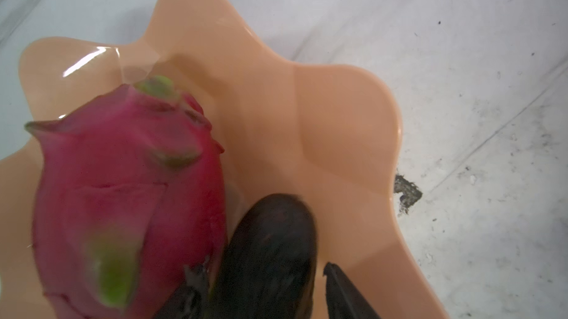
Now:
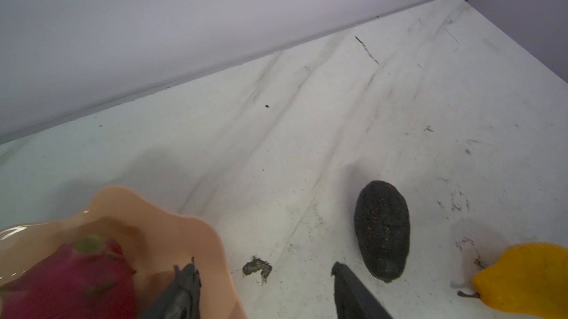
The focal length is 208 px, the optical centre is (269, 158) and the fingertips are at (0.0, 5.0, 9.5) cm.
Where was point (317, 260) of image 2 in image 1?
[516, 204]
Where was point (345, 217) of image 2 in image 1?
out of view
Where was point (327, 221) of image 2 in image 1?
[559, 143]
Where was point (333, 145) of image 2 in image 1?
out of view
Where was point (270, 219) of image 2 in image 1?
[435, 117]
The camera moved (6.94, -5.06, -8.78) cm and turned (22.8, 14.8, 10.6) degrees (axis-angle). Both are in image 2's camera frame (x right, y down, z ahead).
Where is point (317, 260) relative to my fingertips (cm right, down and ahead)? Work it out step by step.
Same point in image 1: (516, 204)
Lens distortion: small
With the camera's turn undone = (516, 204) rotated by (-22.8, -14.8, -10.6) degrees = (444, 240)
Shift in x = 444 − 317 = 127 px
Pixels from centre = 444 − 269 = 175 px
Depth = (focal length × move right − pixels from centre × move ahead) / shift = (208 × 6.94 − 175 × (-8.78)) / 127 = (1443.52 − (-1536.5)) / 127 = 2980.02 / 127 = 23.5 cm
Right of the camera ≈ 5.4 cm
Down from the camera ≈ 10.7 cm
Offset = (right, down, depth) − fingertips = (5.4, 10.7, 23.5) − (0.0, 5.0, 9.5) = (5.4, 5.7, 14.0) cm
Between the fingers? no
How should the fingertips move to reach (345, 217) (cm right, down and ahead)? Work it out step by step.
Same point in image 1: out of view, so can't triangulate
Depth ≈ 25.4 cm
Right of the camera ≈ 9.3 cm
Down from the camera ≈ 6.8 cm
Offset = (right, down, depth) − fingertips = (9.3, 6.8, 25.4) − (0.0, 5.0, 9.5) = (9.3, 1.8, 15.9) cm
Between the fingers? no
